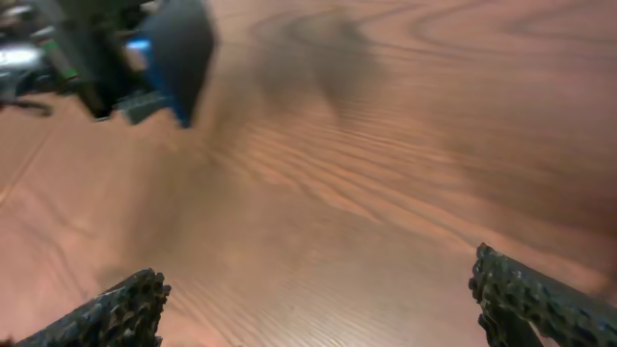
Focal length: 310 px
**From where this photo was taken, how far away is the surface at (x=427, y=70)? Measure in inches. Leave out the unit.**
14.0

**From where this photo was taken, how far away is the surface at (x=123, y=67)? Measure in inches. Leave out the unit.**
11.3

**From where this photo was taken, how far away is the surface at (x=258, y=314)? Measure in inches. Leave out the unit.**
12.9

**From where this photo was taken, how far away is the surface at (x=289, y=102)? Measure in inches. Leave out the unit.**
17.2

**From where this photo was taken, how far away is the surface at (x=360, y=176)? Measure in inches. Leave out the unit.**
13.4

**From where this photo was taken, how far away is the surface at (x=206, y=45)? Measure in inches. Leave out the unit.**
11.1

